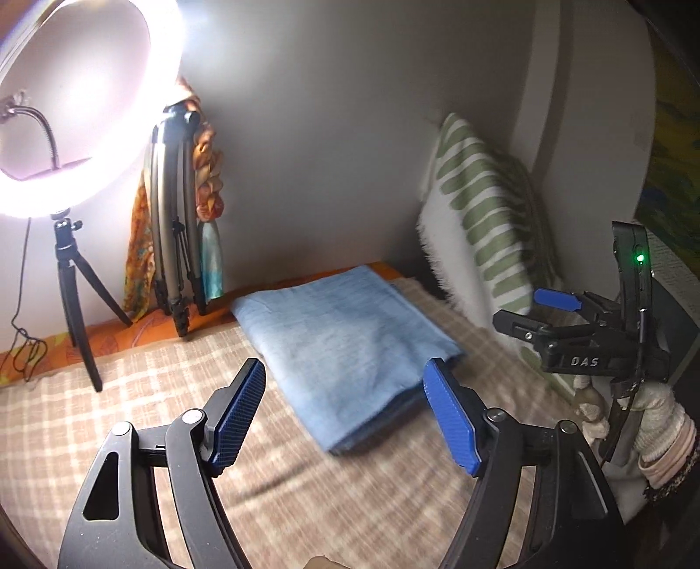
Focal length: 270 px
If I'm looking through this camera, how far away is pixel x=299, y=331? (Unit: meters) 0.329 m.
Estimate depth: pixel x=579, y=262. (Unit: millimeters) 878 mm.
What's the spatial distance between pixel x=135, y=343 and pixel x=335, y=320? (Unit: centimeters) 28.2 cm.
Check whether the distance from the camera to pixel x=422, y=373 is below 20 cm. No.
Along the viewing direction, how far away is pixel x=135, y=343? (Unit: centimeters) 27.6 cm.
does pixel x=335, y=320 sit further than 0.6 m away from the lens No.
